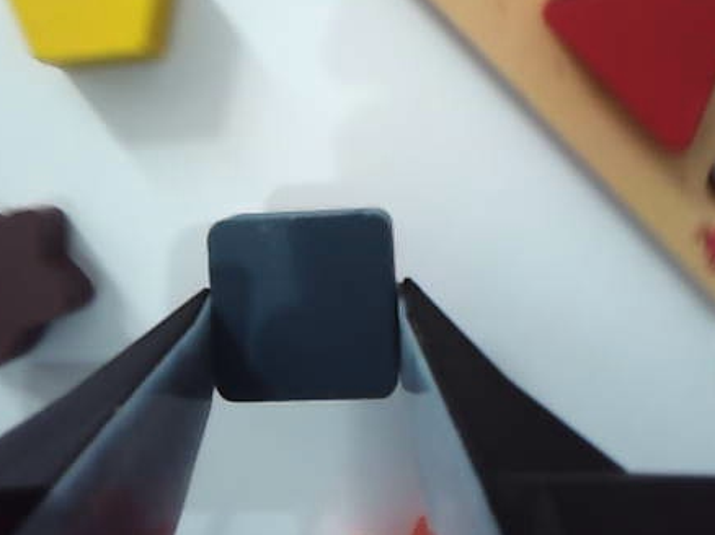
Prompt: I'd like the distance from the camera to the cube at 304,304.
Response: 12.1cm

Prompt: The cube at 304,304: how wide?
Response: 3.1cm

